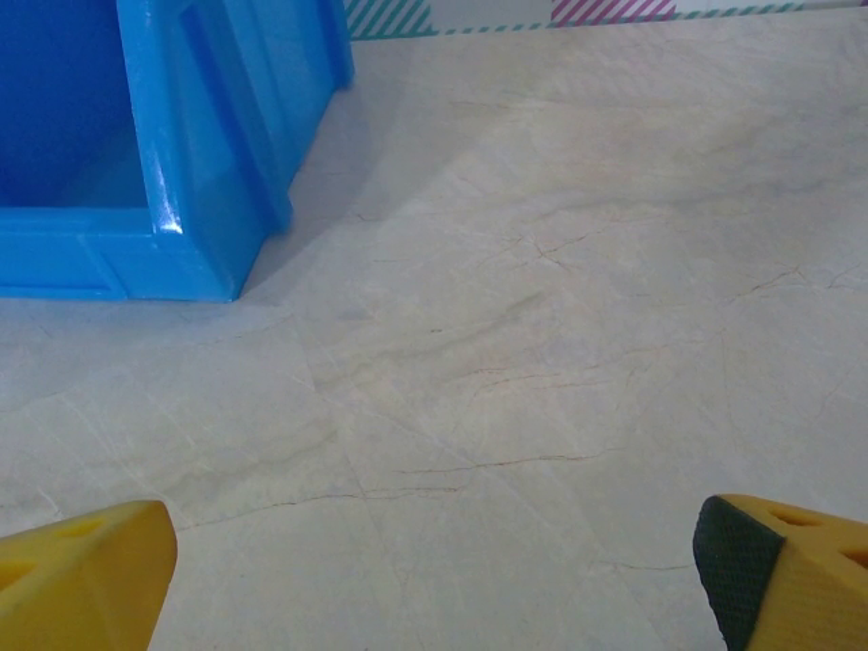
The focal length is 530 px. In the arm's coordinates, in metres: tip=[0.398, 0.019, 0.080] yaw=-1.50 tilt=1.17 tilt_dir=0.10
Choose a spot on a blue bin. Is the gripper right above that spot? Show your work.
Blue bin: pixel (160, 118)
Where the gripper would land: (454, 618)
Offset right in the picture: about -0.081 m
Offset up in the picture: about 0.120 m
Picture right, in the arm's axes = (cos(yaw), sin(yaw)) = (cos(-1.50), sin(-1.50)) = (0.071, -0.997)
Picture up, in the arm's axes = (-sin(yaw), cos(yaw)) = (0.997, 0.071)
Move = offset right * picture right + offset up * picture up = -0.081 * (0.071, -0.997) + 0.120 * (0.997, 0.071) = (0.114, 0.089) m
New position = tip + move = (0.398, 0.019) + (0.114, 0.089) = (0.512, 0.108) m
Length of the move = sqrt(0.114^2 + 0.089^2) = 0.145 m
Lined up (within 0.02 m)? 0.145 >= 0.02, so no
